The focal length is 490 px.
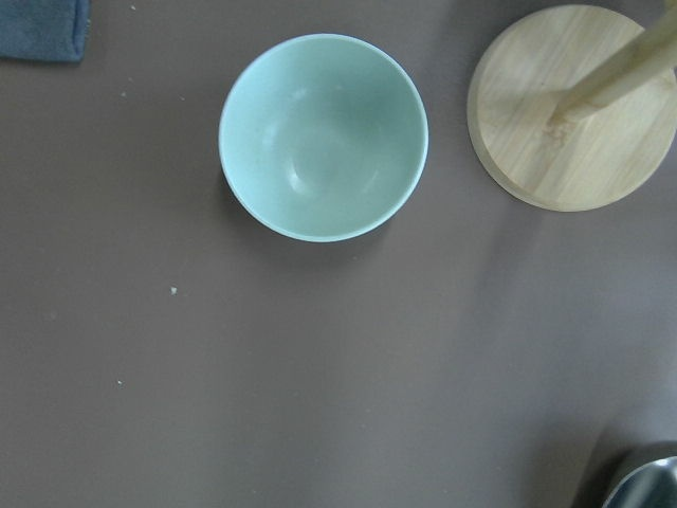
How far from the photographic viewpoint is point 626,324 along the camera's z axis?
35.9 centimetres

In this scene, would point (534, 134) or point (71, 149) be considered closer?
point (534, 134)

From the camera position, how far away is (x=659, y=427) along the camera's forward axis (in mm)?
357

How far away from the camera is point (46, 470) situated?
14.91 inches

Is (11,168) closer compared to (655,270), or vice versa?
(655,270)

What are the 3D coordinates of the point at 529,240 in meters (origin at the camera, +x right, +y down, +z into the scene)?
(0.141, -0.009, 0.364)

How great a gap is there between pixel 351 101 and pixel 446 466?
278mm

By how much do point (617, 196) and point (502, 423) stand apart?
0.610 ft

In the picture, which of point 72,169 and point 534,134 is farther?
point 72,169

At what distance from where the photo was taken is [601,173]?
1.154ft

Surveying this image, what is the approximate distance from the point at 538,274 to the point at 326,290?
15.9cm

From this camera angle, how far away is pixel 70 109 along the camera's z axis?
38.1 centimetres

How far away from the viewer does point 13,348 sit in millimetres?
381

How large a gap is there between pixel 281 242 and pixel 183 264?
7.8 cm

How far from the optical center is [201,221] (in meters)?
0.375

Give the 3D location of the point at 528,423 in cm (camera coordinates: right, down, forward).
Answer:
(14.0, 12.7, 36.2)

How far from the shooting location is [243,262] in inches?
14.69

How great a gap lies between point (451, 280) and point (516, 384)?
9.1 centimetres

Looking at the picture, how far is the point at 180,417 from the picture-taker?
0.374m

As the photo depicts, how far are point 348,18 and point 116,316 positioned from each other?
0.289 m

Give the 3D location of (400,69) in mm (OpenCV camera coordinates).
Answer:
(39, -117, 312)
